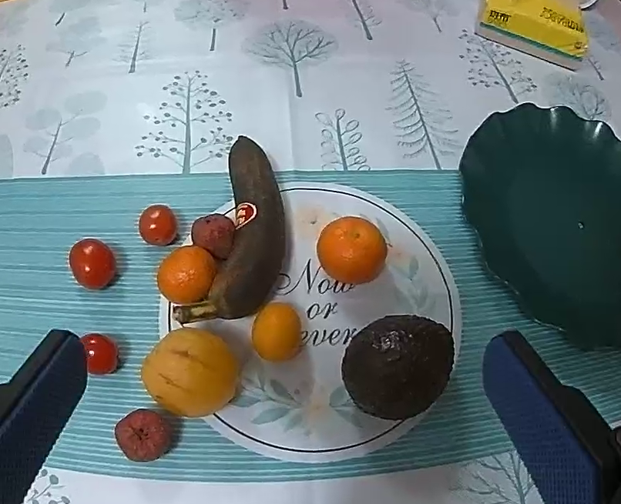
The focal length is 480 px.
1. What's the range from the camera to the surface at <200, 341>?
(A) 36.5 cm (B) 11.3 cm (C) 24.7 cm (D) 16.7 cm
(C) 24.7 cm
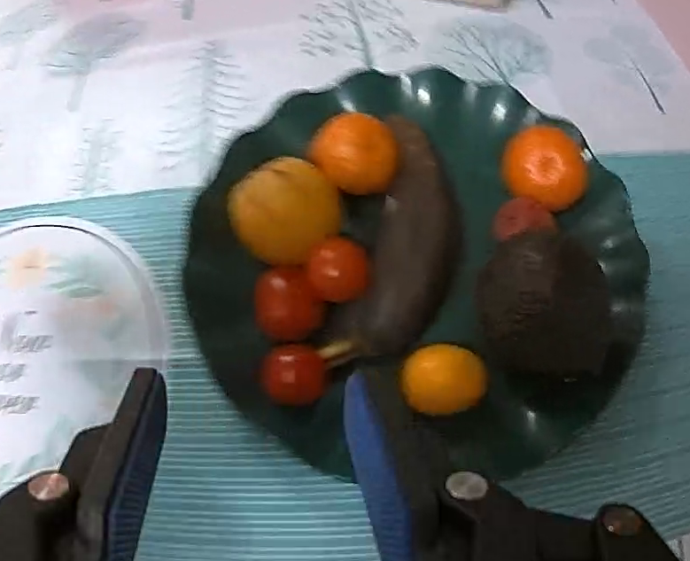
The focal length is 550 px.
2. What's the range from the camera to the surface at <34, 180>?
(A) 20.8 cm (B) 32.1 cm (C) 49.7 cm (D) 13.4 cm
(B) 32.1 cm
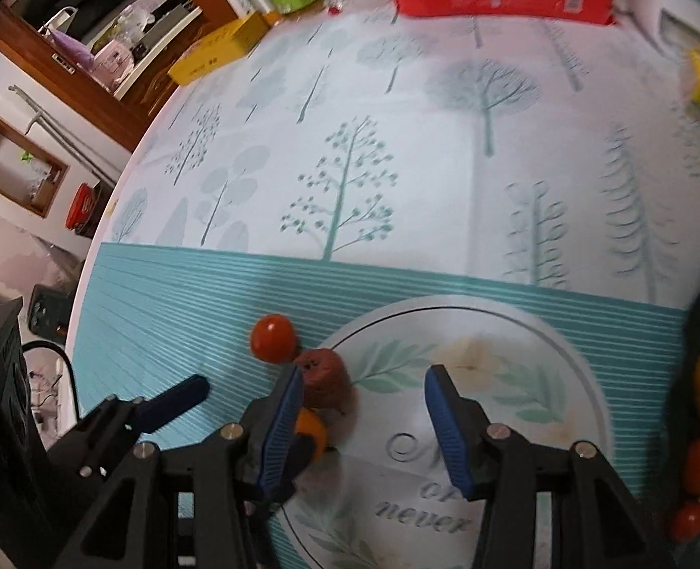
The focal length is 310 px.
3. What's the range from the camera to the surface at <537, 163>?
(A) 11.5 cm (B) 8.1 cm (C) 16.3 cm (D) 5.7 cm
(C) 16.3 cm
